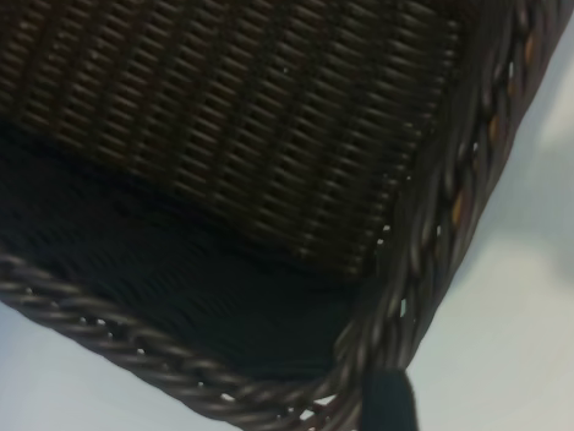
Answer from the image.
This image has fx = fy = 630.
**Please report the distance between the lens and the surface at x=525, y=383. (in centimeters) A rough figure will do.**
Roughly 27 centimeters

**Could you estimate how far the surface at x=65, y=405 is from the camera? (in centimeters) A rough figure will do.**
Roughly 31 centimeters

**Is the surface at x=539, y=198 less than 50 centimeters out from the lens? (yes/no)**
Yes

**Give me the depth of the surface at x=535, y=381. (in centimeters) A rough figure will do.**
Roughly 27 centimeters

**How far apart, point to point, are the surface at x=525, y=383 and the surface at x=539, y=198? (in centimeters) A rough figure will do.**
Roughly 8 centimeters

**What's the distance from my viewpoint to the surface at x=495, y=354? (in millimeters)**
Roughly 274 millimeters

